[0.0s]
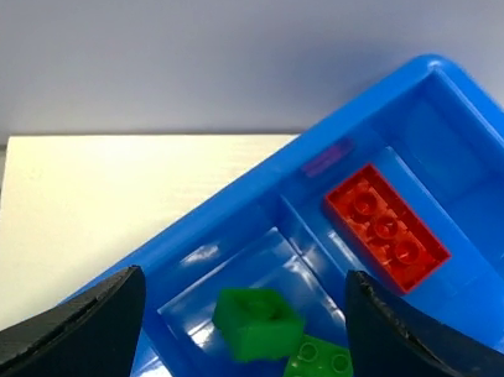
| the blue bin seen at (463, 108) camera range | 20.3 cm. |
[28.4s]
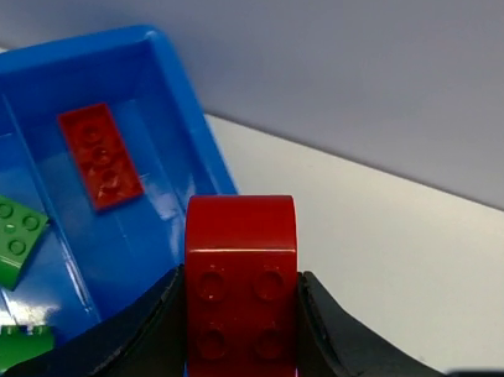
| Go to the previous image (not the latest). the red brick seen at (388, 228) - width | 3.4 cm. |
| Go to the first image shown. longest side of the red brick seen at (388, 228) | 6.4 cm. |
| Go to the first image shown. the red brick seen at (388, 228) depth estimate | 25.0 cm. |
